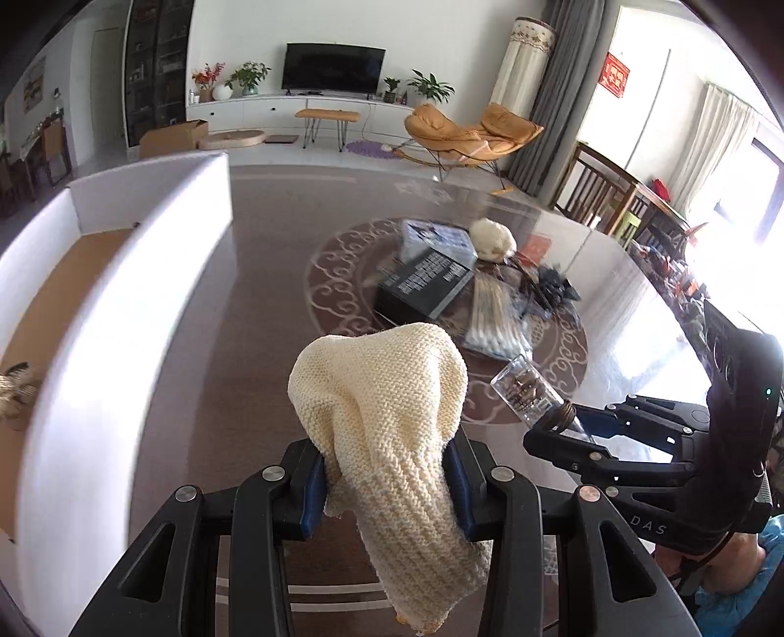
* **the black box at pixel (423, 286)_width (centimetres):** 5.8
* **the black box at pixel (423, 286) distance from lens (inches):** 10.7
